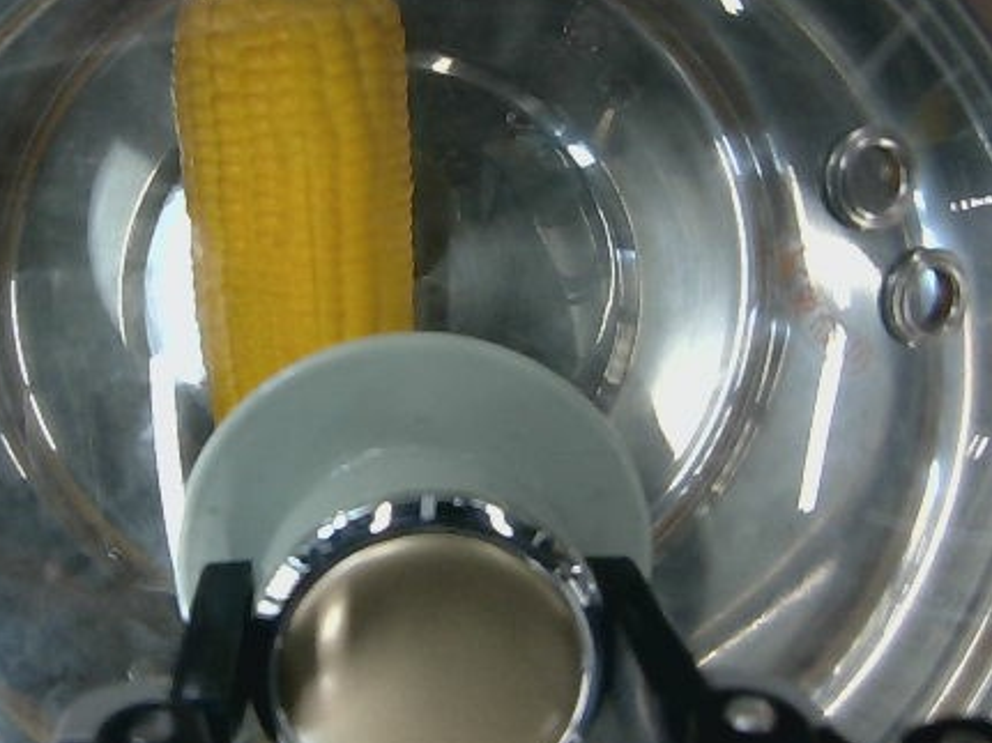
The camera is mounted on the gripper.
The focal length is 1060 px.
The gripper tips — how far from the corn seen at (x=288, y=54) in cm? Digits only. 10.7
How far would the fingers have to move in a straight line to touch the lid seen at (x=737, y=180) in cm? Digits only. 13.8
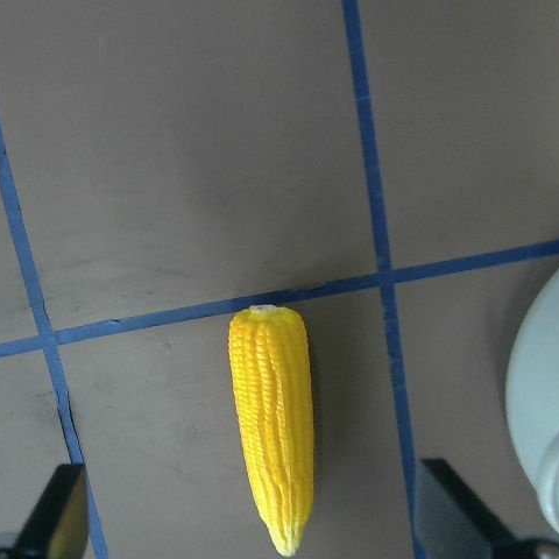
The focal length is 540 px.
The gripper tips — how far from the corn seen at (x=269, y=363) in cm? Digits only. 17.8
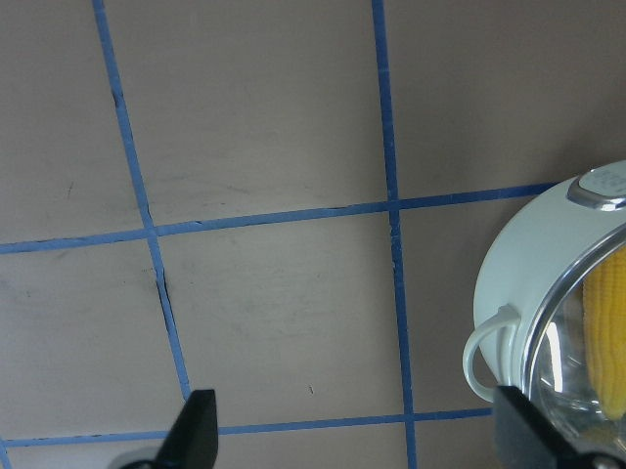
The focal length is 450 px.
The gripper tips — how far from the corn seen at (x=604, y=283) in cm? Digits only. 28.4
